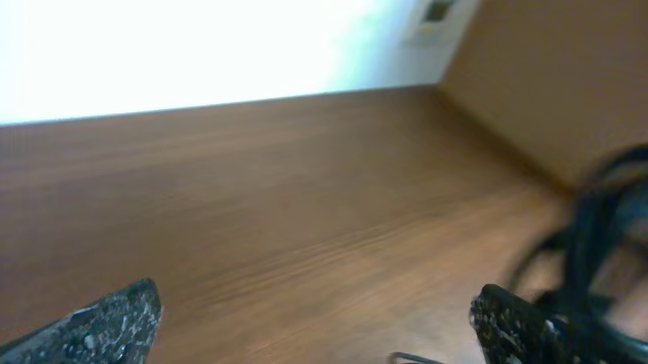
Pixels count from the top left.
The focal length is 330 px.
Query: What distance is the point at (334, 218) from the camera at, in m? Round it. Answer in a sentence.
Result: From the lens, the point at (334, 218) is about 0.55m away.
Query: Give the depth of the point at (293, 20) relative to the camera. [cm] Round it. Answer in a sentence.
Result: In camera coordinates, the point at (293, 20) has a depth of 65cm.
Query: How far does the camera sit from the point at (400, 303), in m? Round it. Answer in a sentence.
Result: The distance from the camera to the point at (400, 303) is 0.46m.
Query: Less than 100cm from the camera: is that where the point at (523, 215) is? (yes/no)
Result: Yes.
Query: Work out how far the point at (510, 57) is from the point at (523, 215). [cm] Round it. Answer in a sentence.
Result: In the real scene, the point at (510, 57) and the point at (523, 215) are separated by 45cm, point to point.
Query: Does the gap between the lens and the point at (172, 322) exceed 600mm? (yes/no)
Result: No.
